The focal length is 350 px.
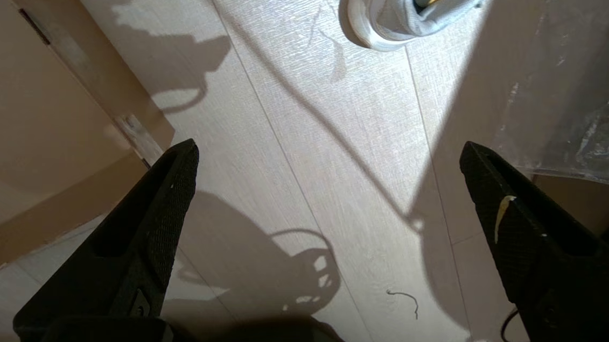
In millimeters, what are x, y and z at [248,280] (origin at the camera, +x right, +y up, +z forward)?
(-91, -177, 565)

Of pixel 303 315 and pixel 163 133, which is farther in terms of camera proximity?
pixel 303 315

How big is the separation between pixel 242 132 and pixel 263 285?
26.6cm

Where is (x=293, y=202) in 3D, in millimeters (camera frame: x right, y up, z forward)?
(-17, -47, 520)

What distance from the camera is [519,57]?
0.48m

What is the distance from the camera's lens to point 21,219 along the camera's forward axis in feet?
1.37

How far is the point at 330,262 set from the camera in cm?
57.7

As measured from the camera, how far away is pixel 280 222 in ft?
1.74

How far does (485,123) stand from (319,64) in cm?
27.2

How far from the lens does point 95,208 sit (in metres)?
0.34

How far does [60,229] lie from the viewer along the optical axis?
33.0 cm

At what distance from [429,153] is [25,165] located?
53.6 centimetres

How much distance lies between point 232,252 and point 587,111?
0.58 meters

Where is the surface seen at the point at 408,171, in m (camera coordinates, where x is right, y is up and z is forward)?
(0.159, -0.001, 0.531)

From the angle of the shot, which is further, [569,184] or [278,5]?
[569,184]

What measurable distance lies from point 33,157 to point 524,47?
0.65m

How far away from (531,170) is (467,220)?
12.7 centimetres

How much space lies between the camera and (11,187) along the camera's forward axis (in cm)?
42.0

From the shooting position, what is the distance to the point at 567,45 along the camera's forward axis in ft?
1.58

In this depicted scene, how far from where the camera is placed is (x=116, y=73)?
0.37 m
